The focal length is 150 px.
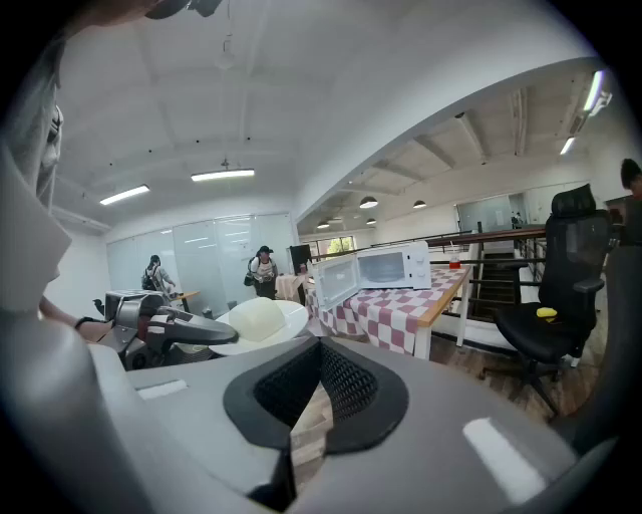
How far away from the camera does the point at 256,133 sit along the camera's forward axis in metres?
2.49

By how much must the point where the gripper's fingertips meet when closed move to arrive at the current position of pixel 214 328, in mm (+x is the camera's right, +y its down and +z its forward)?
(-133, 38, 58)

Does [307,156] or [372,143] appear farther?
[307,156]

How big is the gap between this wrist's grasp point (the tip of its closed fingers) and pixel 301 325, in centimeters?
8.8

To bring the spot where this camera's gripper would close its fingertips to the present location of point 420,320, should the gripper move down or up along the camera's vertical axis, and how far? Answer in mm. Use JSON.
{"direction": "down", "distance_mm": 174}

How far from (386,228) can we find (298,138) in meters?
4.86

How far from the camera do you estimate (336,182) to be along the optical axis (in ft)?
7.96

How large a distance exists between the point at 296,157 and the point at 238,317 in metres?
4.20

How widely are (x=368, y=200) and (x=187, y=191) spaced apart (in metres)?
4.79

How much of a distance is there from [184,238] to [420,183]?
25.881 feet

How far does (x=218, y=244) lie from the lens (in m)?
3.38

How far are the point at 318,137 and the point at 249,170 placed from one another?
152.6 cm

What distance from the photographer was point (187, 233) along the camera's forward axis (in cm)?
301.3

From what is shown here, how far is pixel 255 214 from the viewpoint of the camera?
3.75 m

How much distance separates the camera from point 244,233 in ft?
11.99

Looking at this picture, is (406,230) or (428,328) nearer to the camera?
(428,328)

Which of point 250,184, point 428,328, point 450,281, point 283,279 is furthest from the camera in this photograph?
point 250,184

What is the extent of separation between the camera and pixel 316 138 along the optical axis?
2.61 m

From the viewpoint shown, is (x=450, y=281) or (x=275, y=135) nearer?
(x=450, y=281)

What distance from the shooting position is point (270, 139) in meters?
2.79

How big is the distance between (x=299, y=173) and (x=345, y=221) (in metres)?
3.32

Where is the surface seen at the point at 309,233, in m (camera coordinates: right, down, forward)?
(-0.462, -1.023, 5.849)

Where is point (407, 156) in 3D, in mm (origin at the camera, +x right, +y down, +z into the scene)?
(2604, -3121, 3691)

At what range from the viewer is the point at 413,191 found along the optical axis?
17.109ft

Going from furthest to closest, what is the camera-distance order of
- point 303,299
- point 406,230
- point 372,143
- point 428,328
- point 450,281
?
point 406,230
point 303,299
point 372,143
point 450,281
point 428,328

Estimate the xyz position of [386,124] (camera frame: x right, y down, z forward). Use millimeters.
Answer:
(771, -1590, 1361)

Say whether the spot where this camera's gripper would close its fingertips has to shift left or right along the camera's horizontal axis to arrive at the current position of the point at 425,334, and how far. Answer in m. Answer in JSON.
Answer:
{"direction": "right", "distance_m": 0.408}
